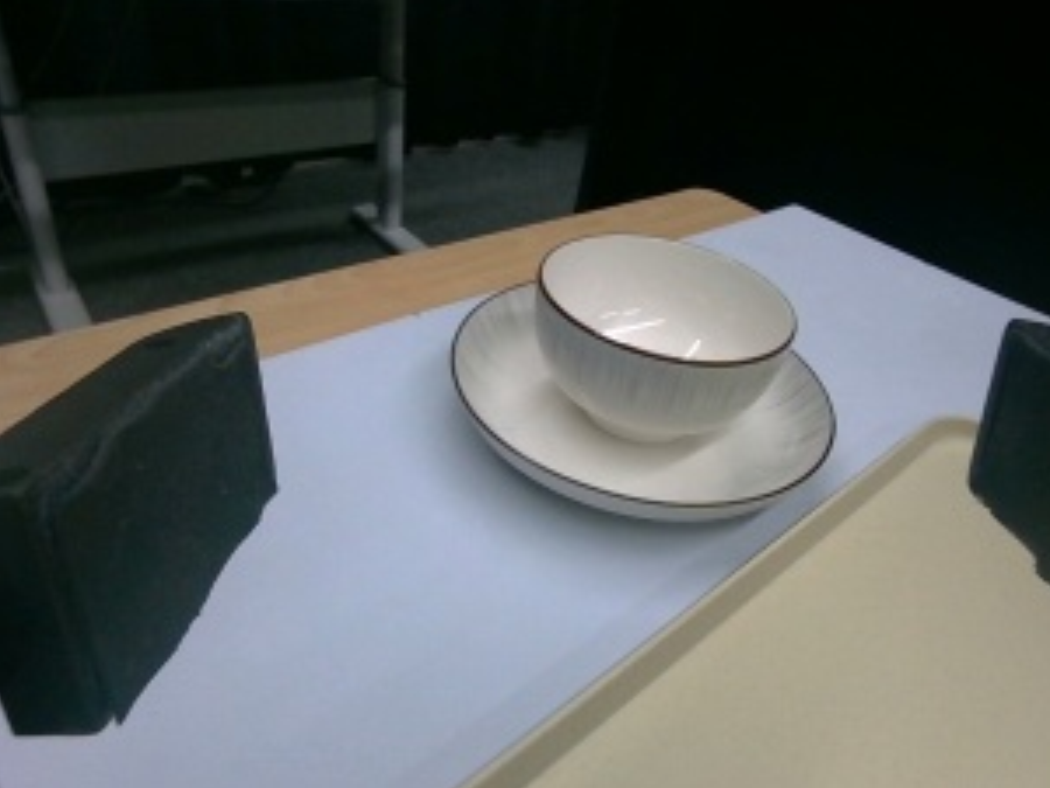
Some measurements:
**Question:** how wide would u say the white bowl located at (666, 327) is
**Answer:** 11.0 cm.

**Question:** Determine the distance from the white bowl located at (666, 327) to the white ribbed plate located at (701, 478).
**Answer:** 8.6 cm.

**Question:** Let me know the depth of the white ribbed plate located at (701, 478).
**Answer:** 34.3 cm.

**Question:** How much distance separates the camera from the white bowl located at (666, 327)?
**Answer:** 38.9 cm.

